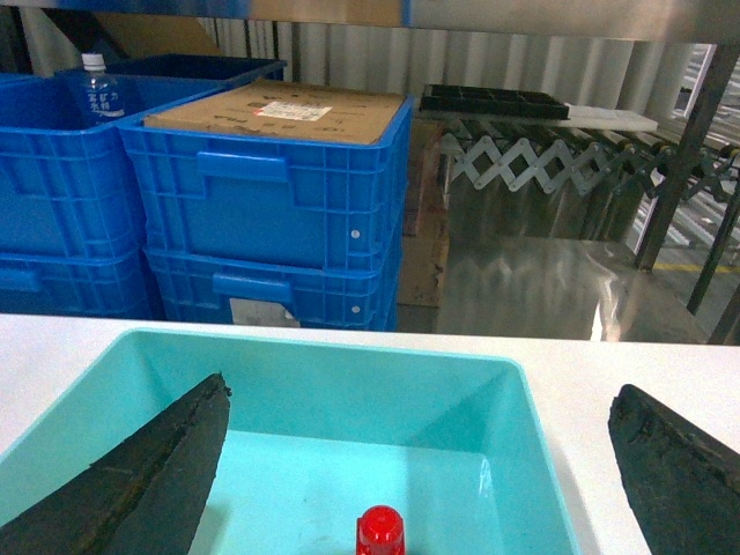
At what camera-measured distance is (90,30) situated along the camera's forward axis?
3.927 ft

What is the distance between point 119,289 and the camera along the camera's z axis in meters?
0.590

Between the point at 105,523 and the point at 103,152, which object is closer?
the point at 105,523

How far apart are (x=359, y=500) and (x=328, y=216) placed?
12.26 inches

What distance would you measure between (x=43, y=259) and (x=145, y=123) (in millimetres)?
213

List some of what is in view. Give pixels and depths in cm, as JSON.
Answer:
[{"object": "blue box", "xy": [524, 428], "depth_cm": 31.1}]

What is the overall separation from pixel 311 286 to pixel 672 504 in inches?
20.52

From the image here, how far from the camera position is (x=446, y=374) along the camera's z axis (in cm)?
35.6

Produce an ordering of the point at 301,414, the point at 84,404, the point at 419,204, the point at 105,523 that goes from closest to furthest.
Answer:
the point at 105,523
the point at 84,404
the point at 301,414
the point at 419,204

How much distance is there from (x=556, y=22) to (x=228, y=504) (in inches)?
35.16

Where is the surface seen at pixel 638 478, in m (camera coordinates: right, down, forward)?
(0.051, 0.037, 0.090)

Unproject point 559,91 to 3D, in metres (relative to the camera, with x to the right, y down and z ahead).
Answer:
(0.736, -0.805, 1.855)

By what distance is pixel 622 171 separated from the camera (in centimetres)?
143.1

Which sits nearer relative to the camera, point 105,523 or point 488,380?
point 105,523

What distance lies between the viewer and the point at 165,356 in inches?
14.55

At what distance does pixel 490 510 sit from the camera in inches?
13.66

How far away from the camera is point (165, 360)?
0.371m

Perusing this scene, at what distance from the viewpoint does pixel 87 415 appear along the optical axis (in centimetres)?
31.9
